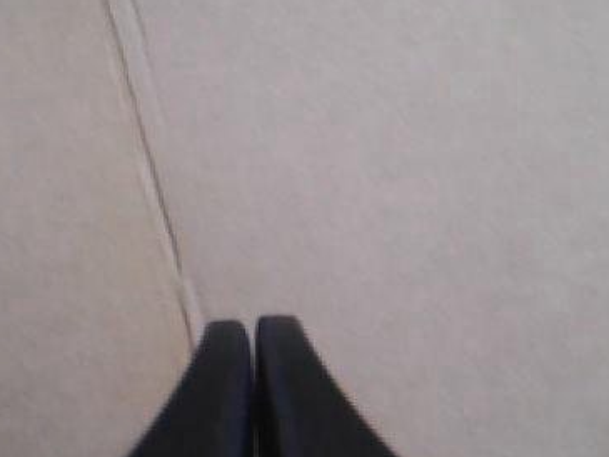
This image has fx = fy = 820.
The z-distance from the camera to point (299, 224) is 11 inches.
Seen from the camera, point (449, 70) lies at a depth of 11 inches.
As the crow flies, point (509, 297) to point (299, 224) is 3 inches.
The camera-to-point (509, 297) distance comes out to 11 inches.
